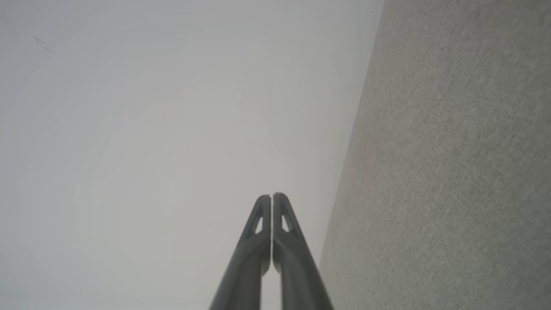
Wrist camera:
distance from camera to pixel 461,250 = 16.4 cm
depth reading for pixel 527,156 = 12.4 cm
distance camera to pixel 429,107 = 20.4 cm
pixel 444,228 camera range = 18.0 cm
